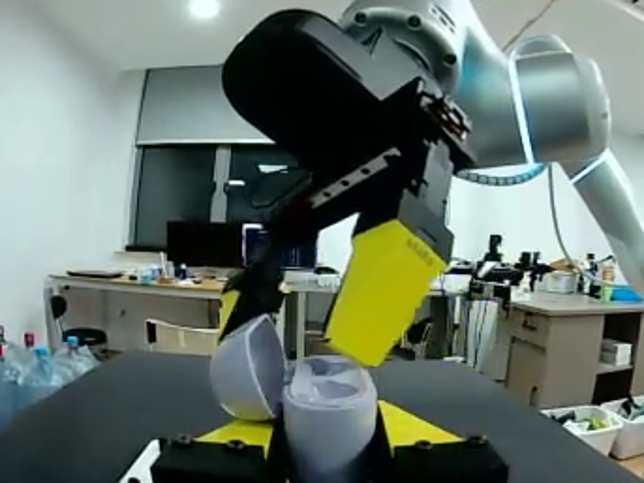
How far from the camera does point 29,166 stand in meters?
1.974

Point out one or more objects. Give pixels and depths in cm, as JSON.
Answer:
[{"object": "case", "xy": [325, 427], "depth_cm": 9.2}]

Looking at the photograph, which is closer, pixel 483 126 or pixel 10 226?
pixel 483 126

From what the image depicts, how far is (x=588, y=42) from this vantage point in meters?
1.928

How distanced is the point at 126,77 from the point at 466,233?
3195mm

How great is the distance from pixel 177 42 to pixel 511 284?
2764 mm

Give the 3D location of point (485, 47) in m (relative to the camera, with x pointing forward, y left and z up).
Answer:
(0.274, -0.131, 0.158)

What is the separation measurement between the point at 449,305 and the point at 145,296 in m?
2.252

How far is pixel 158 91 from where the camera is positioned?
3.042 metres

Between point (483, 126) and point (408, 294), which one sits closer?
point (408, 294)

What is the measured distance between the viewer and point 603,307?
1.599m

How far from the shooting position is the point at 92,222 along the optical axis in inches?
110.74

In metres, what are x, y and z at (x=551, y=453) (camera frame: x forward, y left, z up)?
(0.333, -0.251, -0.230)

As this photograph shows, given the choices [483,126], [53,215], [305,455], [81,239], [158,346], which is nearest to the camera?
[305,455]

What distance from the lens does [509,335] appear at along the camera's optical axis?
1.909 m

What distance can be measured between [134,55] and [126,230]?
1.419 metres

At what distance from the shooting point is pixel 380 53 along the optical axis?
0.190 metres

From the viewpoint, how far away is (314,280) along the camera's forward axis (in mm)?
2570
